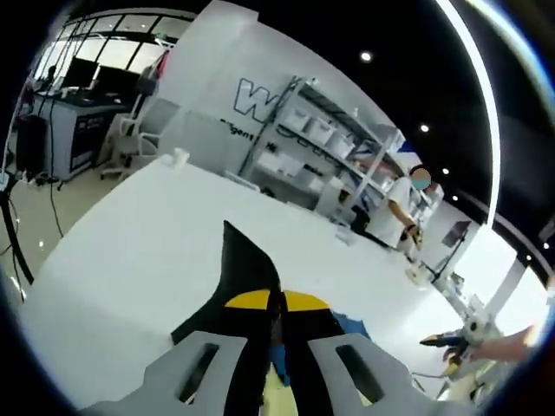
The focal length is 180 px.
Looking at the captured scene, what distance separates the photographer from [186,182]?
639 millimetres

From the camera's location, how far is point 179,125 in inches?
75.90

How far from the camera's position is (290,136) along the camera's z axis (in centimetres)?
250.4

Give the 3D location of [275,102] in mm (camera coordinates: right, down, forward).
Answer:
(-84, -1447, 2244)

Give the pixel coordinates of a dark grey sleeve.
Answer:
(245, 264)

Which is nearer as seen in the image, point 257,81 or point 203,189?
point 203,189

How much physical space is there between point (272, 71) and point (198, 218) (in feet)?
7.990

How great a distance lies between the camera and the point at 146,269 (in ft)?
0.846

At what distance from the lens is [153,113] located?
4.850ft

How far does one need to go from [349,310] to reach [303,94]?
238.4cm

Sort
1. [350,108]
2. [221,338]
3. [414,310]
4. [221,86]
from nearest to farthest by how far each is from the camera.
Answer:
[221,338] → [414,310] → [221,86] → [350,108]

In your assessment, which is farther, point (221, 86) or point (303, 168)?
point (303, 168)

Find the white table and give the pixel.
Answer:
(130, 243)

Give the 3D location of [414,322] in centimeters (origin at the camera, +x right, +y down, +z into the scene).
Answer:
(57.5, 49.8, 52.4)

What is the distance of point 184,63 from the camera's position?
1.510m

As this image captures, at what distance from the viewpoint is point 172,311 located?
223 millimetres

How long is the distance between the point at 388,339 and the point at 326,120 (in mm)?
2740

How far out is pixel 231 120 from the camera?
219.8cm

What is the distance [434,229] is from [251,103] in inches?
208.10
